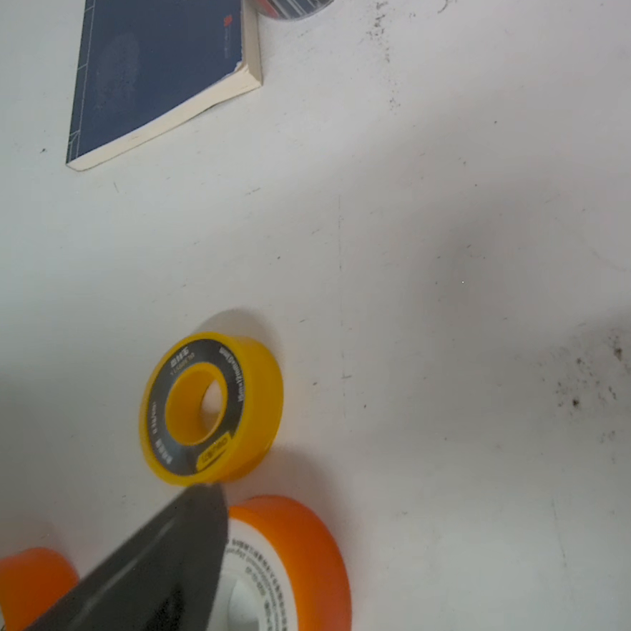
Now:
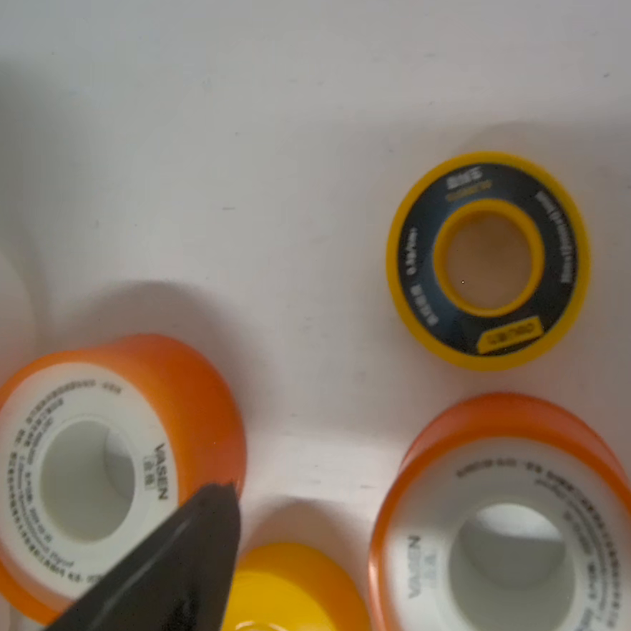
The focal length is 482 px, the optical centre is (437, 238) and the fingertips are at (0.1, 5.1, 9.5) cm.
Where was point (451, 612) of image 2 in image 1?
out of view
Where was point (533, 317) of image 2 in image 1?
[225, 432]
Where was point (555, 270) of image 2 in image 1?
[234, 395]
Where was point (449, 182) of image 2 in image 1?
[171, 362]
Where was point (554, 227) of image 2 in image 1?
[230, 367]
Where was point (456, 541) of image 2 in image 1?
[218, 630]
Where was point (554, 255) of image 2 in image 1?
[232, 385]
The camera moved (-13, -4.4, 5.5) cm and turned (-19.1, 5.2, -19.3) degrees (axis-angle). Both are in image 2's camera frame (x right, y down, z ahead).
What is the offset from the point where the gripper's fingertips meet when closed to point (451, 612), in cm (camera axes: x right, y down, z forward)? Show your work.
Same point in image 1: out of view, so can't triangulate
Depth by eye: about 12.0 cm
Right of the camera: about 0.3 cm
Down from the camera: about 8.7 cm
Offset = (right, down, depth) - fingertips = (0.3, 8.7, 12.0) - (0.1, 5.1, 9.5) = (0.2, 3.6, 2.5) cm
Would closing now pinch that exact spot? no
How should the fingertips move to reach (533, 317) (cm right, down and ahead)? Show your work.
Same point in image 1: (225, 432)
Lens distortion: small
With the camera's turn undone = (225, 432) rotated by (19.1, -5.2, 19.3) degrees = (157, 183)
Shift in x = 157 - 533 = -376 px
Pixels from centre = 157 - 437 = -280 px
Depth = (focal length * move right - pixels from centre * move ahead) / shift = (482 * (-13) - (-280) * 5.5) / (-376) = (-6266 - (-1540)) / (-376) = -4726 / (-376) = 12.6 cm
Right of the camera: about 2.5 cm
Down from the camera: about 1.9 cm
Offset = (right, down, depth) - fingertips = (2.5, 1.9, 12.6) - (0.1, 5.1, 9.5) = (2.4, -3.2, 3.1) cm
Would closing now pinch that exact spot? no
